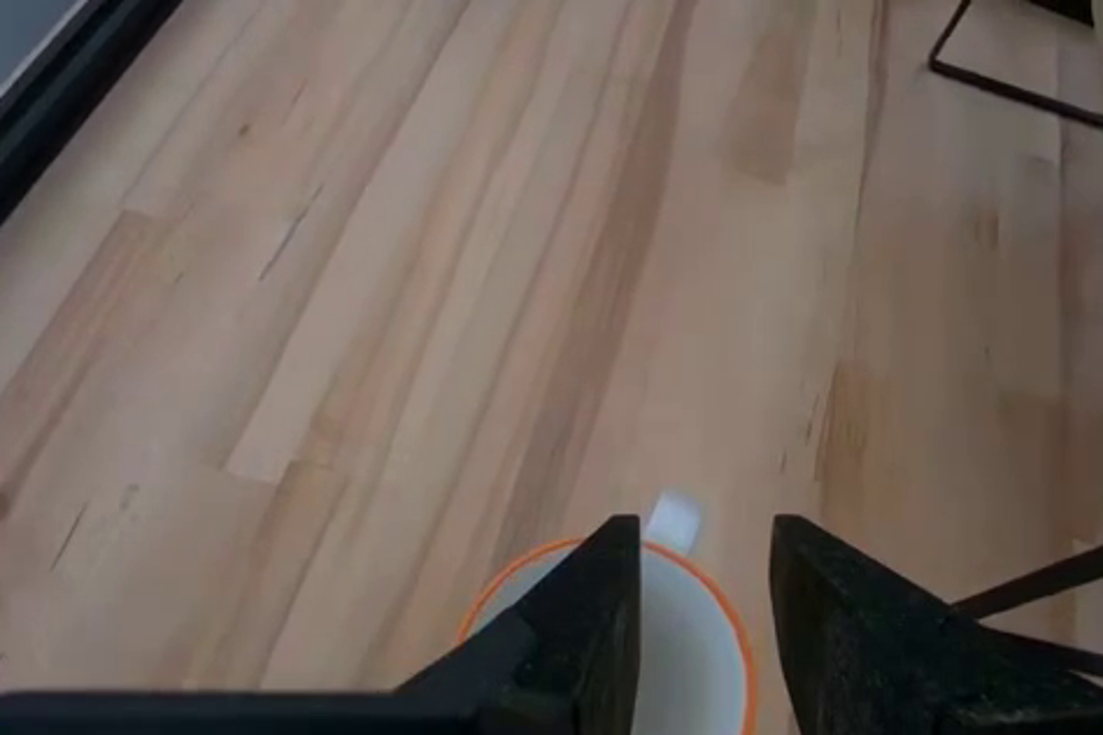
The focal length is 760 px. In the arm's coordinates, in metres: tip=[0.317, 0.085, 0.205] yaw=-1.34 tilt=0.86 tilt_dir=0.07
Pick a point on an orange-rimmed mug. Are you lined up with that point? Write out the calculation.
Orange-rimmed mug: pixel (680, 678)
Going straight down, the gripper lands at: (574, 731)
Offset right in the image ≈ 0.022 m
Offset up in the image ≈ 0.004 m
Image right, in the arm's axes = (cos(yaw), sin(yaw)) = (cos(-1.34), sin(-1.34)) = (0.229, -0.973)
Image up, in the arm's axes = (-sin(yaw), cos(yaw)) = (0.973, 0.229)
Move = offset right × image right + offset up × image up = 0.022 × (0.229, -0.973) + 0.004 × (0.973, 0.229) = (0.009, -0.020) m
Target = tip + move = (0.317, 0.085) + (0.009, -0.020) = (0.326, 0.065) m
Distance to move = √(0.009² + (-0.020)²) = 0.022 m
Lined up (within 0.02 m)? 0.022 ≥ 0.02, so no
